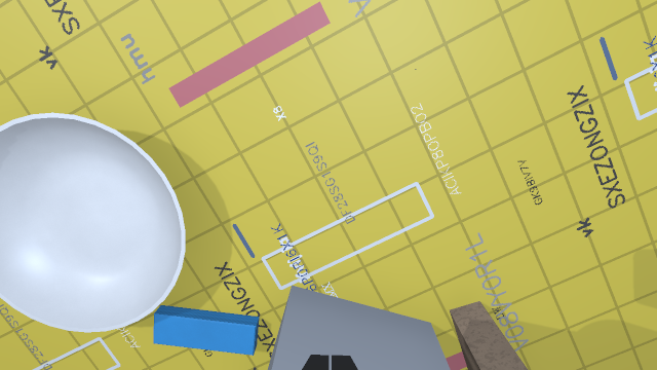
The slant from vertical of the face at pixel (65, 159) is 65 degrees.
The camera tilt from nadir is 13 degrees.
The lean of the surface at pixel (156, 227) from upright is 66 degrees.
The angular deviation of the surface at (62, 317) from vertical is 33 degrees.
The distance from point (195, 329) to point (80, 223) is 5 inches.
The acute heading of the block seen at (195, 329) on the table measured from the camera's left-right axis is 7 degrees.
